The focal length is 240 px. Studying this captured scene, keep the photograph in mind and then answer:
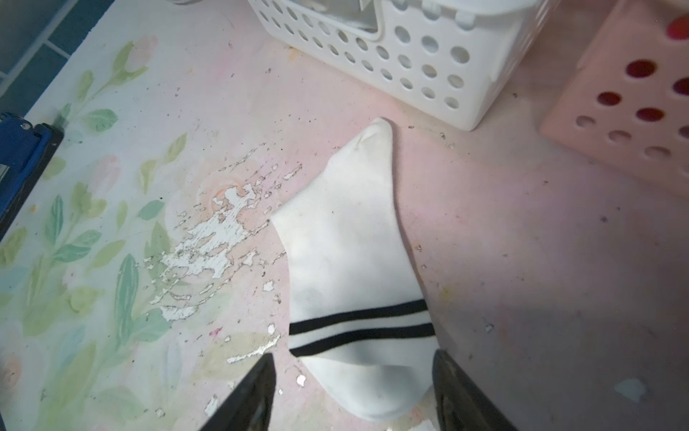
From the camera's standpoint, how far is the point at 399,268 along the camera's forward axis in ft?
0.475

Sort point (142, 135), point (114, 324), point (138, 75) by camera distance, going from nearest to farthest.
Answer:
point (114, 324)
point (142, 135)
point (138, 75)

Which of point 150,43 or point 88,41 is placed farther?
point 88,41

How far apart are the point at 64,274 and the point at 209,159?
0.533 feet

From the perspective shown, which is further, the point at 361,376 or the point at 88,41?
the point at 88,41

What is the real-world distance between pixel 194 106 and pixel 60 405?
0.800 feet

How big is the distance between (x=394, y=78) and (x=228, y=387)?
8.15 inches

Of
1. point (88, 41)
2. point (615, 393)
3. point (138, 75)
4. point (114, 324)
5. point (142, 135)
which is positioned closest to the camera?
point (615, 393)

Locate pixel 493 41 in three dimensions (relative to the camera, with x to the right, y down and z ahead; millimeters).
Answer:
(53, -61, 87)

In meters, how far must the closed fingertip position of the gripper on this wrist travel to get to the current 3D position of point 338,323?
0.050

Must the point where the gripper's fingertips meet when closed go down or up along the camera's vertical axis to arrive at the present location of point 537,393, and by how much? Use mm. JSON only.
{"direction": "down", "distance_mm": 26}

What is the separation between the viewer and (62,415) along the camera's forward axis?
0.180 m

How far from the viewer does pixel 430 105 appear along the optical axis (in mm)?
147

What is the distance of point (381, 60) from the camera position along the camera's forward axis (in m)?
0.137

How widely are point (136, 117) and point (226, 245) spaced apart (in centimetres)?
17.4

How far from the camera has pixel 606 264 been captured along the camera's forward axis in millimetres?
122

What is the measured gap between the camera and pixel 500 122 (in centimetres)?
15.0

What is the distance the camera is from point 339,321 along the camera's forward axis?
0.145 metres

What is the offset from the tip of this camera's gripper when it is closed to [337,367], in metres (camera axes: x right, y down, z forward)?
(-0.006, 0.027, 0.044)

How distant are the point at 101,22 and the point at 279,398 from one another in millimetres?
442

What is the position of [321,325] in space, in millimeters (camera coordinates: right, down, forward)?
(-15, 58, 146)

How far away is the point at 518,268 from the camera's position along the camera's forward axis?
131mm

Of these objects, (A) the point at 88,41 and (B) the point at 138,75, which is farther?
(A) the point at 88,41

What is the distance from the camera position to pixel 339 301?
0.148 meters

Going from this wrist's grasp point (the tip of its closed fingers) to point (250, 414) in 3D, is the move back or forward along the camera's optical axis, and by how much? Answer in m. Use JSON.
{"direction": "back", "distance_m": 0.024}

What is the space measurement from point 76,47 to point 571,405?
54.9cm

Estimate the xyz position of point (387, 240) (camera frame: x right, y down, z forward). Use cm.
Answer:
(2.5, 1.0, 15.0)
